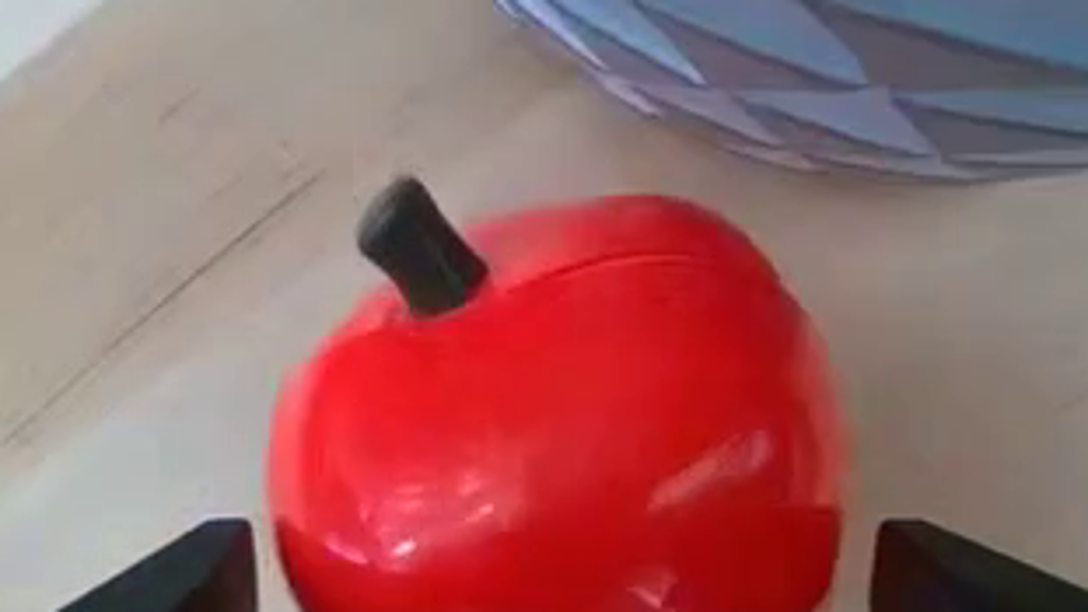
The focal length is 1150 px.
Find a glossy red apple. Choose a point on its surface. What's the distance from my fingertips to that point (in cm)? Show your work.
Where the fingertips would meet: at (597, 565), depth: about 10.9 cm
Glossy red apple: at (557, 526), depth: about 8.6 cm
Forward = object depth - fingertip depth = 8.6 - 10.9 = -2.3 cm
Right of the fingertips: about -0.5 cm
Down from the fingertips: about -0.7 cm
Distance = sqrt(forward^2 + right^2 + down^2) = sqrt((-2.3)^2 + (-0.5)^2 + (-0.7)^2) = 2.5 cm
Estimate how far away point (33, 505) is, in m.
0.157
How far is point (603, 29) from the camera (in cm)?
9.3
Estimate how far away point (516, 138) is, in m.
0.146
